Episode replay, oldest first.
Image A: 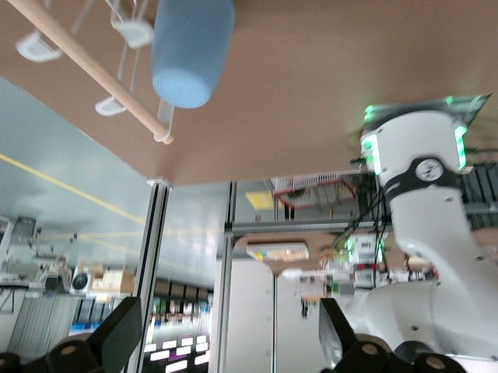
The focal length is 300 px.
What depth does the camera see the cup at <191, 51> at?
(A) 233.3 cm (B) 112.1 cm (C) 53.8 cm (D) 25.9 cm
(D) 25.9 cm
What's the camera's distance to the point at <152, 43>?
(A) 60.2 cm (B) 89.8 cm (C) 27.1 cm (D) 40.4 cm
(C) 27.1 cm
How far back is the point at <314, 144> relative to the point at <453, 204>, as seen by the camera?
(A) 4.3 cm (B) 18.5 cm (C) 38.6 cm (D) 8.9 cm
(B) 18.5 cm
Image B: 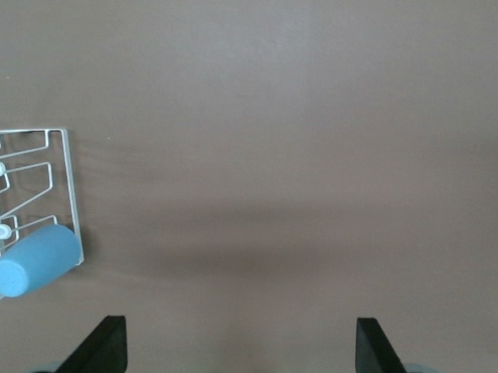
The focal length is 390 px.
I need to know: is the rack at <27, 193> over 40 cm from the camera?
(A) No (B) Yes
(B) Yes
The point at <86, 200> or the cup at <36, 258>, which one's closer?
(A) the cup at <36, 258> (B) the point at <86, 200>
(A) the cup at <36, 258>
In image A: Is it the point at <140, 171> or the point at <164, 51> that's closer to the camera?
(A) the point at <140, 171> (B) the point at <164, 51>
(B) the point at <164, 51>
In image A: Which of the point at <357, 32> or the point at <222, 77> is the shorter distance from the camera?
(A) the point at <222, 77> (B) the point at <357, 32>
(B) the point at <357, 32>
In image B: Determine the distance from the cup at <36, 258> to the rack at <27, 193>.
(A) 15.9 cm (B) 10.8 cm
(A) 15.9 cm
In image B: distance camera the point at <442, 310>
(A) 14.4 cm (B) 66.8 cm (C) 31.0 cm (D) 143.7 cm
(B) 66.8 cm
